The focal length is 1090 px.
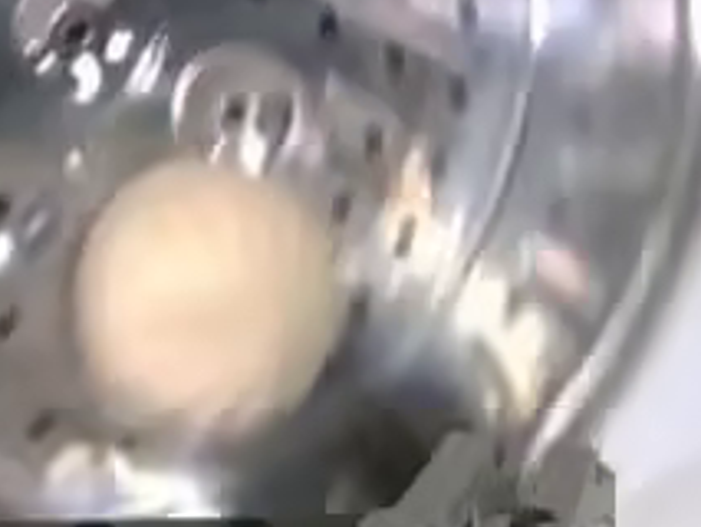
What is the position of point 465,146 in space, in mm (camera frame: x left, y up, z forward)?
(-33, 35, 337)

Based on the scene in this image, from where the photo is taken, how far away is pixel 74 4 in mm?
280

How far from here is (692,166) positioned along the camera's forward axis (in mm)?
298

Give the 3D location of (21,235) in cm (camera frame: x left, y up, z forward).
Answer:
(8.9, 0.7, 28.5)

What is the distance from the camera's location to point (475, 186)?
1.109ft

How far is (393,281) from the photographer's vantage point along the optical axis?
0.335 metres

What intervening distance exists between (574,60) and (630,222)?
5.1 centimetres

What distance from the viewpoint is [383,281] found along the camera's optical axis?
334 millimetres

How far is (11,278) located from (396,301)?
0.377ft

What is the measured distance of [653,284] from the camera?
0.299 m

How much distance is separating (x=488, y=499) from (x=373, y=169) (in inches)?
6.46

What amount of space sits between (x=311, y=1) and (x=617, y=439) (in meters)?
0.359

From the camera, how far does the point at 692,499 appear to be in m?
0.630

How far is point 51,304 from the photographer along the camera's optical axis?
29.0 centimetres

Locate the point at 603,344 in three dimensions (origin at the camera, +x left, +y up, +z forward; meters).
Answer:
(-0.063, -0.020, 0.301)

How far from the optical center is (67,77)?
0.929 ft
